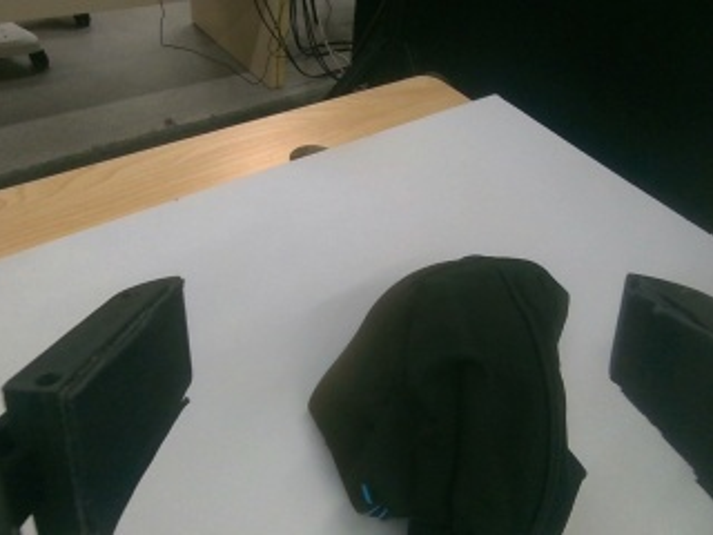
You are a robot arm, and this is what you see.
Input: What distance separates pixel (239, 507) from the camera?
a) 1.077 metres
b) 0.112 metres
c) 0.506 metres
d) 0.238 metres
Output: d
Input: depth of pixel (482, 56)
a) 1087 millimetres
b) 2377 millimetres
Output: a
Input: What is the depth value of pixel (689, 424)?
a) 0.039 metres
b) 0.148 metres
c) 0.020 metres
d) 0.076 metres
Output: d
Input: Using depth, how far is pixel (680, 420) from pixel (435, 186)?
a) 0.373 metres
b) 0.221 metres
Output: a
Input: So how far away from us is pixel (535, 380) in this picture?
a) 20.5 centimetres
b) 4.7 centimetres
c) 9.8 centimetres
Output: a
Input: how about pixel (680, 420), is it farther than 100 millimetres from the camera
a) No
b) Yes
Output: a
